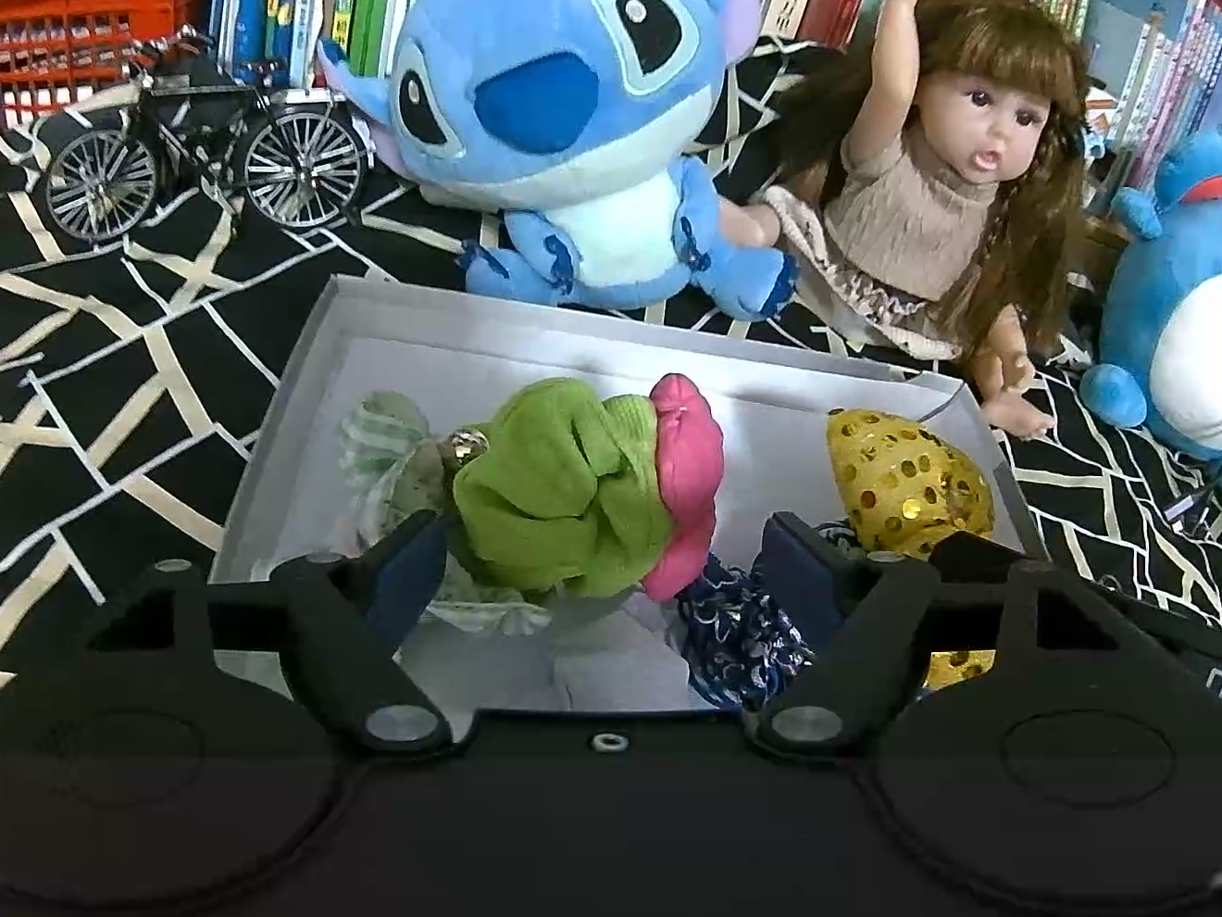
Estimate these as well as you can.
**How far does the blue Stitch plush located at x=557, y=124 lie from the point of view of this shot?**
Estimated at 25.2 centimetres.

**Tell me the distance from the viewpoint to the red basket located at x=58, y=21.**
Looks like 25.0 centimetres.

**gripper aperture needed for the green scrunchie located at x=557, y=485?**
About 5.1 centimetres, judging by the image.

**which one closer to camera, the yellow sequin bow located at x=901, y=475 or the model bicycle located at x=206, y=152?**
The yellow sequin bow is in front.

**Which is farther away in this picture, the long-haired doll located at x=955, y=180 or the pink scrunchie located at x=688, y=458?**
The long-haired doll is the farther one.

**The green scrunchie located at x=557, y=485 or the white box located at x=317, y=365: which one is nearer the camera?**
The green scrunchie sits closer.

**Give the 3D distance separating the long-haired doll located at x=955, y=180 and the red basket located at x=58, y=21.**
Approximately 49.1 centimetres.

